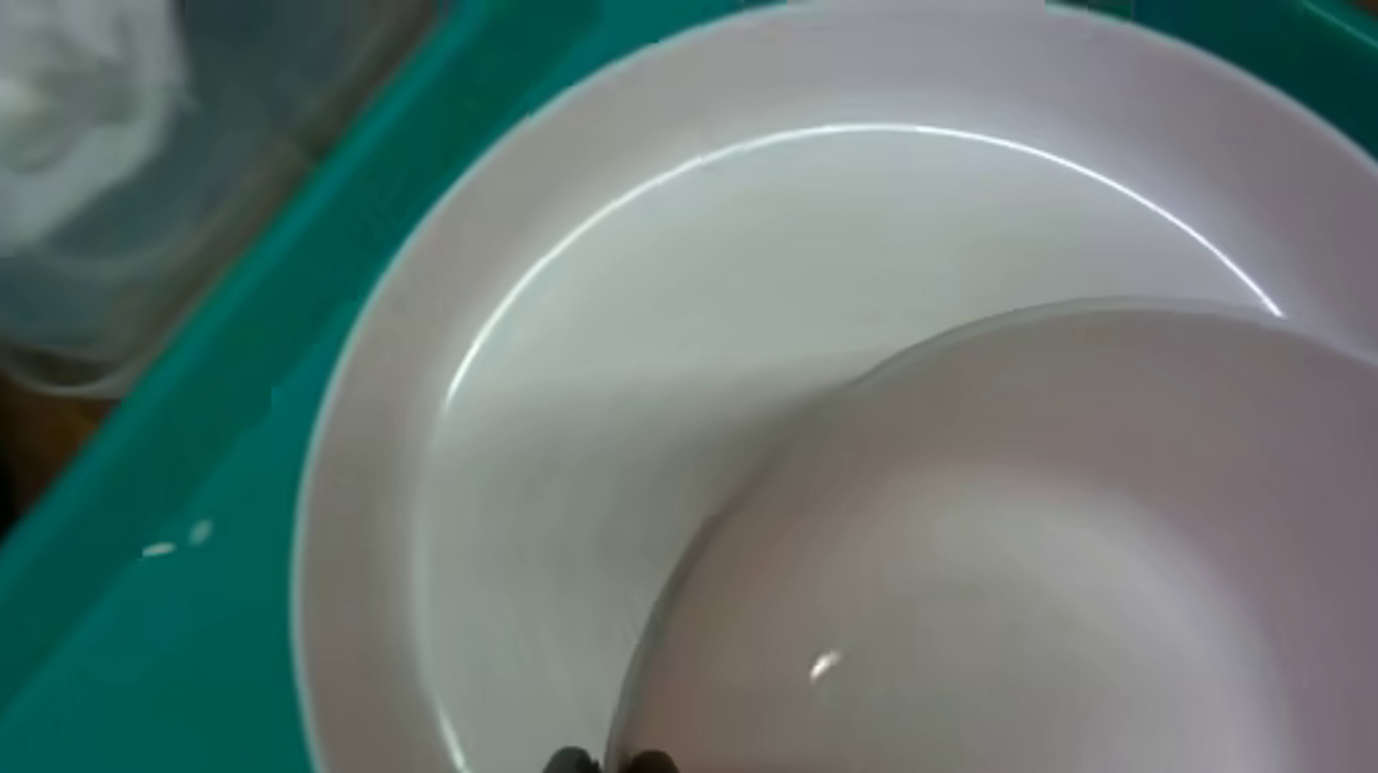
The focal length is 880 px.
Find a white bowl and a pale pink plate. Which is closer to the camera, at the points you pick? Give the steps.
White bowl: at (1046, 645), depth ≈ 12.2 cm
Pale pink plate: at (560, 350), depth ≈ 15.5 cm
Depths: 12.2 < 15.5
Closer to the camera: white bowl
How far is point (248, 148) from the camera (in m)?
0.173
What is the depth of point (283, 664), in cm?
16.7
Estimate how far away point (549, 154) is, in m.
0.147
